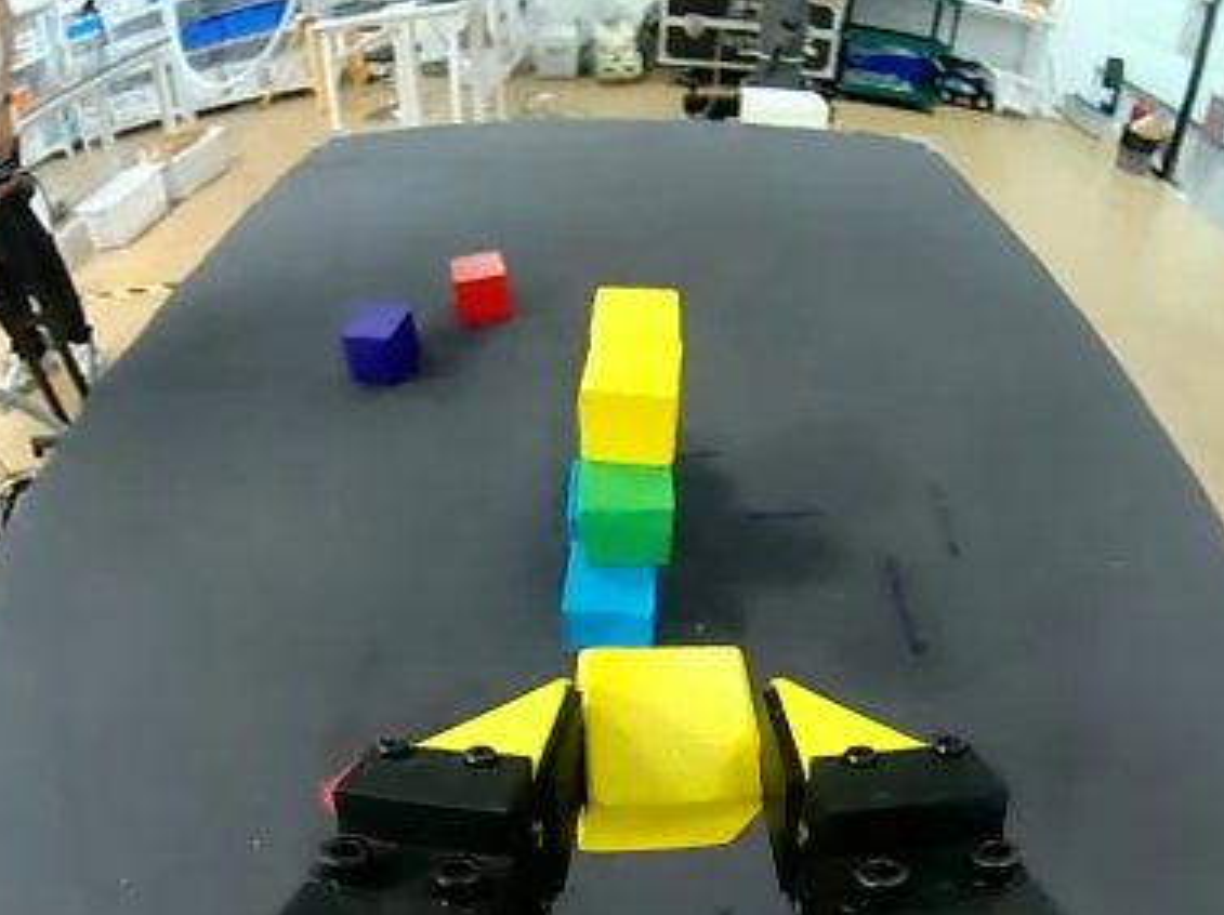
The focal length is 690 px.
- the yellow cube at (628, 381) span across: 3.1 centimetres.
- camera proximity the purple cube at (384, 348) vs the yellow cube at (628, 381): The yellow cube.
